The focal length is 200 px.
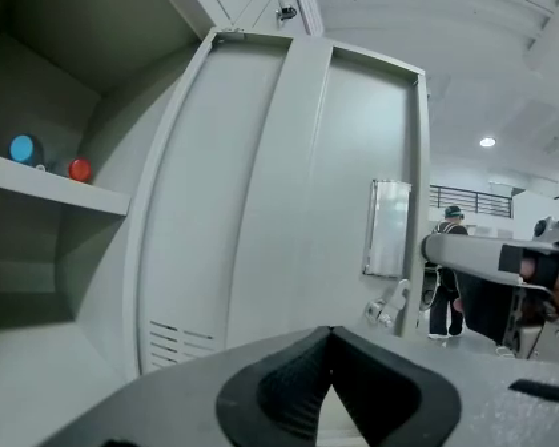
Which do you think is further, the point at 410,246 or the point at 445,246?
the point at 410,246

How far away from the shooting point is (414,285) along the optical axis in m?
0.144

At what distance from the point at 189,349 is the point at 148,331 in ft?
0.154

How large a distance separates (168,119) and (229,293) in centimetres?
16.7

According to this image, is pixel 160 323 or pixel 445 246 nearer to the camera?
pixel 445 246

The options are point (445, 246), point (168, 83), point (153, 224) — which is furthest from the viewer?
point (168, 83)

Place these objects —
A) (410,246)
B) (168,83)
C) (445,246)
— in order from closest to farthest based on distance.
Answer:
(445,246) → (410,246) → (168,83)

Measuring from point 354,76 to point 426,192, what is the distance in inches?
5.99

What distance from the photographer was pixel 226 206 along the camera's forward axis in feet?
0.573

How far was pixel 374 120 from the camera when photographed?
17.7 cm

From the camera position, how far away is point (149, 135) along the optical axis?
0.712 feet

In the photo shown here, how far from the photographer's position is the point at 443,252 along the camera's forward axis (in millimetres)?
117

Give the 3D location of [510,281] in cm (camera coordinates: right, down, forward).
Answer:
(14.5, 3.8, 7.3)

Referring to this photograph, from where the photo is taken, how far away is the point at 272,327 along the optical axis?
0.156 metres

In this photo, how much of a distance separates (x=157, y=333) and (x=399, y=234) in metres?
0.247

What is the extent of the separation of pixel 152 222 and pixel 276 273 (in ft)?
0.402

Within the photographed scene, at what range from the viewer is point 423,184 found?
15.4 centimetres

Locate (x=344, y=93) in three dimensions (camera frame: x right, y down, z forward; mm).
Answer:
(62, -139, 185)

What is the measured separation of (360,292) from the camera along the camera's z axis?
0.159m

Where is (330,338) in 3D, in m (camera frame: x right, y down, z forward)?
(0.025, 0.060, 0.093)

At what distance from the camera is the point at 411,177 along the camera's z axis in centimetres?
16.3

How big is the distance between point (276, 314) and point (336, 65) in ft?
0.867

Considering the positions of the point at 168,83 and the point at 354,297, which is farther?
the point at 168,83
